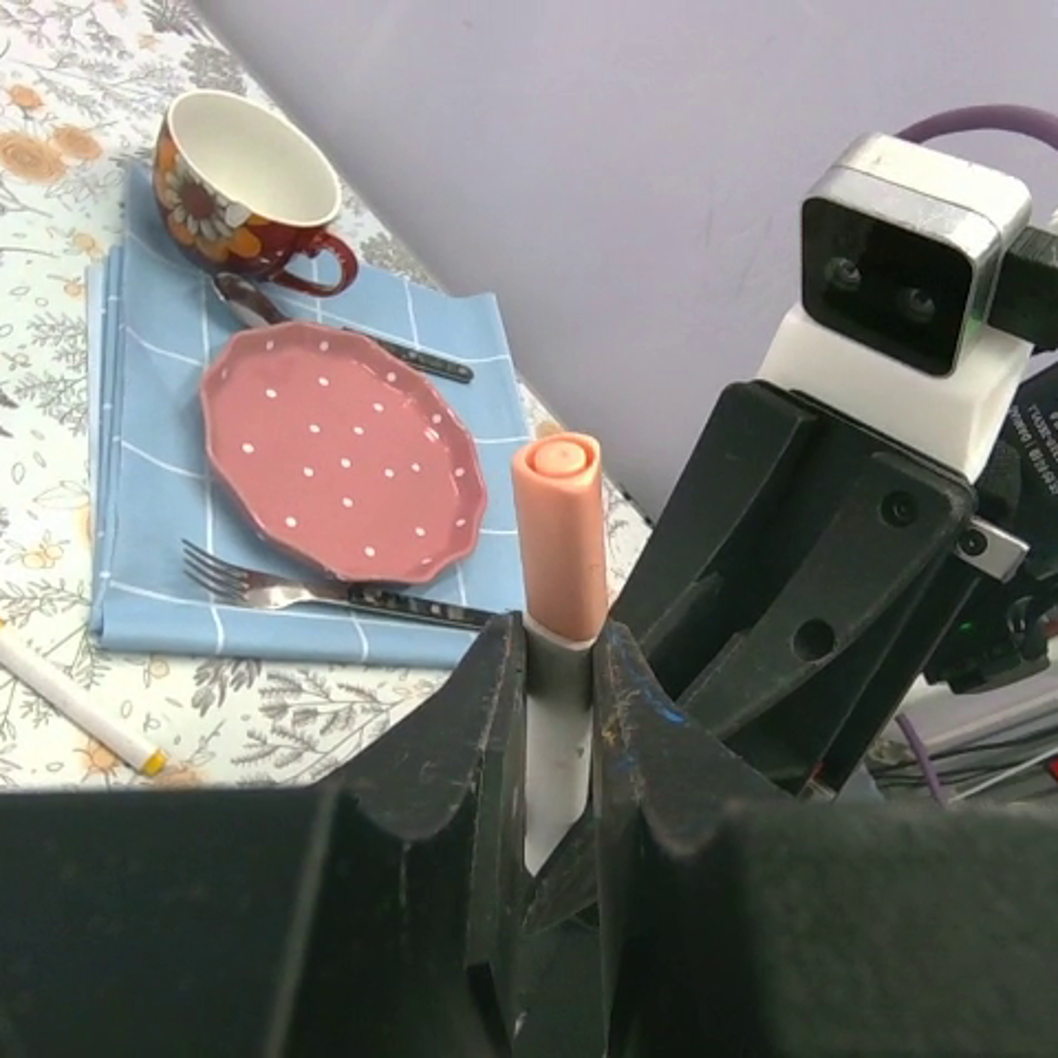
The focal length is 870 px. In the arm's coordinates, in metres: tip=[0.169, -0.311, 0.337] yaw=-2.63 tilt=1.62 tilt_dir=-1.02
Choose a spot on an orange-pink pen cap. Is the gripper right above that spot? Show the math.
Orange-pink pen cap: at (556, 472)
Where the gripper would land: (50, 1013)
Offset right in the picture ≈ -0.027 m, after correcting for the viewing angle (in raw pixels, the point is right of the landing spot)
Offset up in the picture ≈ -0.003 m
Picture right, in the arm's axes = (cos(yaw), sin(yaw)) = (cos(-2.63), sin(-2.63)) = (-0.872, -0.490)
Picture up, in the arm's axes = (-sin(yaw), cos(yaw)) = (0.490, -0.872)
Move = offset right · picture right + offset up · picture up = -0.027 · (-0.872, -0.490) + (-0.003) · (0.490, -0.872) = (0.022, 0.016) m
Target = tip + move = (0.169, -0.311) + (0.022, 0.016) = (0.191, -0.295) m
Length of the move = √(0.022² + 0.016²) = 0.027 m
Lined up (within 0.02 m)? 0.027 ≥ 0.02, so no
